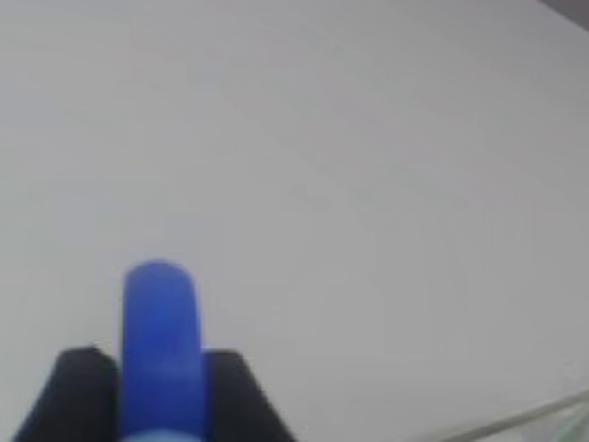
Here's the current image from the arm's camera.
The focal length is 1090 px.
For this image, determine the depth of the blue glue pen located at (163, 402). Report lengths in centimeters.
=> 9.9
How far does the spot at (532, 168) lie from the point of view of this shot, in centimeters?
=> 59.1
Quick one: how much further out is the spot at (85, 146) than the spot at (148, 349), in centimeters?
=> 41.9
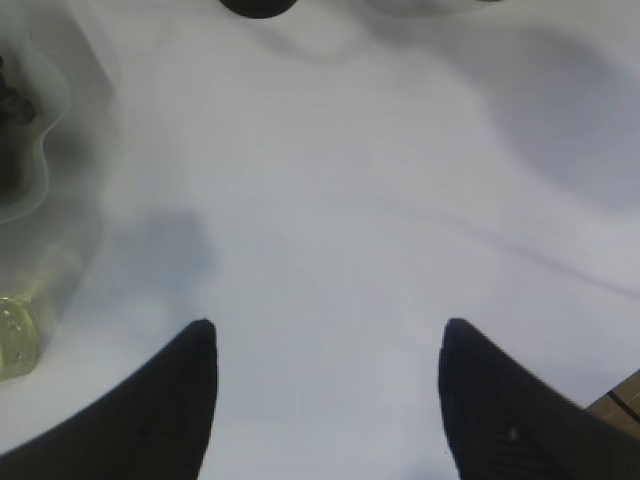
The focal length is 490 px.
For this image, determine the depth of the bottle located at (15, 345). Report lengths in centimeters.
=> 32.9
How far does the spot at (466, 64) lie from the point of view of this shot, in centimeters?
=> 42.2
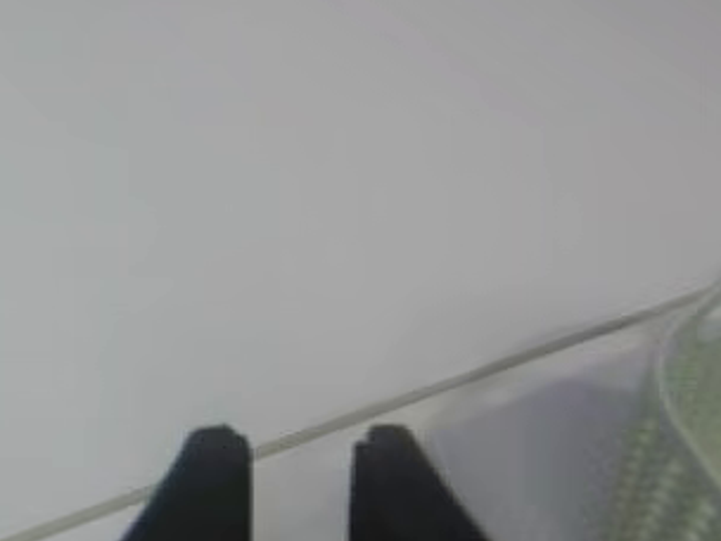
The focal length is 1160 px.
For this image, determine the depth of the spot at (402, 459). Report lengths in centimeters.
=> 11.0
How far does the spot at (468, 307) lie from the point of view of this shot, in centimeters?
=> 41.2
